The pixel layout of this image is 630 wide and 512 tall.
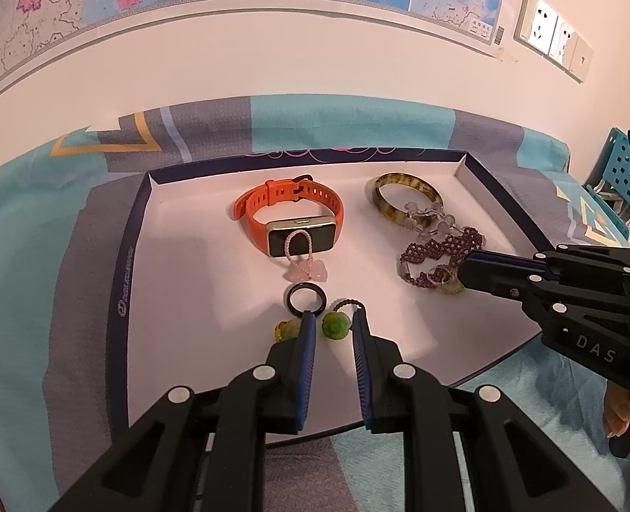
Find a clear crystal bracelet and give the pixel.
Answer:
(430, 220)

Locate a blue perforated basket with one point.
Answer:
(617, 168)

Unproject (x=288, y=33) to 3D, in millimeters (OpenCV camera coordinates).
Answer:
(-30, -214, 207)

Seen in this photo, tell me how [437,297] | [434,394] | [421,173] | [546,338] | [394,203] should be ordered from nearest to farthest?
[434,394] → [546,338] → [437,297] → [394,203] → [421,173]

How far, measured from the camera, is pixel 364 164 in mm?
228

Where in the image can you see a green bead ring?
(333,325)

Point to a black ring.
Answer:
(305, 298)

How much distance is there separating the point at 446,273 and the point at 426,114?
22.2 centimetres

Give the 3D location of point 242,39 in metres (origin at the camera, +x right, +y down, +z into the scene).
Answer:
(-0.072, -0.203, 0.202)

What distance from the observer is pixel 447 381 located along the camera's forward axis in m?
0.131

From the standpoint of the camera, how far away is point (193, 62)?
0.672 ft

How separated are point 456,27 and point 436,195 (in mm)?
226

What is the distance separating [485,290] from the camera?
137 millimetres

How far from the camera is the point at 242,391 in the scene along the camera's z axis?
0.071 meters

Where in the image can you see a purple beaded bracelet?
[439, 250]

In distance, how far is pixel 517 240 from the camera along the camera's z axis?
0.660 ft

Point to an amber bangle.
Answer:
[405, 197]

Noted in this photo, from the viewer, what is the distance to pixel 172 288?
152 millimetres

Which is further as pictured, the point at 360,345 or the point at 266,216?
the point at 266,216

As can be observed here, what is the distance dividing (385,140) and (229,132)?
0.175 m

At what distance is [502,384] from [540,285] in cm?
6.9

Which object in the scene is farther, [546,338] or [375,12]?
[375,12]

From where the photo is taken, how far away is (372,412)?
0.067m
